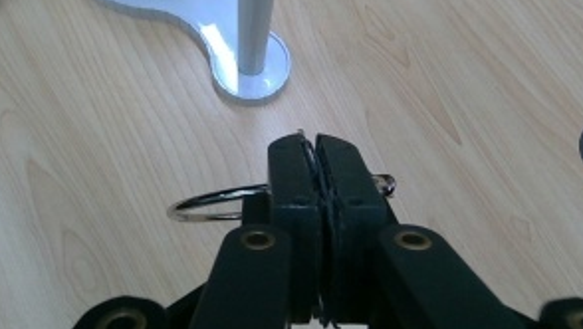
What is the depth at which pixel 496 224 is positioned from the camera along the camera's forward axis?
1.052ft

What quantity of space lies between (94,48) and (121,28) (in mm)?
26

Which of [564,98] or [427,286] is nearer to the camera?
[427,286]

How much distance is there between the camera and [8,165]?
287mm

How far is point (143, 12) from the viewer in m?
0.314

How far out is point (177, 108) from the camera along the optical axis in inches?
12.20

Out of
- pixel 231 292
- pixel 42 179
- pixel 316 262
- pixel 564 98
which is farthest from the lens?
pixel 564 98

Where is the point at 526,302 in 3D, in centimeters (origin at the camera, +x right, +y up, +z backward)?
(16.3, -9.6, -31.2)

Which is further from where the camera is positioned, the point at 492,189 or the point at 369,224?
the point at 492,189

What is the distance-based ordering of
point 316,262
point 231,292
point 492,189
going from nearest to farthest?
point 231,292 < point 316,262 < point 492,189

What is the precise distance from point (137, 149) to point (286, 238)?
25.2 centimetres

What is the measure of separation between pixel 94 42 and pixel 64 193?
0.114 metres

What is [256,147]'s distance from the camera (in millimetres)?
311

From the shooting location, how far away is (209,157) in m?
0.305

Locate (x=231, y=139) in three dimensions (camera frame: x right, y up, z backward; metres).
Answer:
(-0.044, 0.018, -0.310)

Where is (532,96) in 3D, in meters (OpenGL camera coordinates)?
(0.189, 0.054, -0.345)

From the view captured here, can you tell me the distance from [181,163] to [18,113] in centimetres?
12.2

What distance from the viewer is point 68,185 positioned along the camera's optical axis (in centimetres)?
29.0

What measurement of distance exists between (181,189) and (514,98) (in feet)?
0.869

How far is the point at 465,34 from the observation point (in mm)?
349

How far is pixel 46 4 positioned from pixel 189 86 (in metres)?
0.129

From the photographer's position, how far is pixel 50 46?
308 mm

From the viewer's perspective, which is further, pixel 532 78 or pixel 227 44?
pixel 532 78
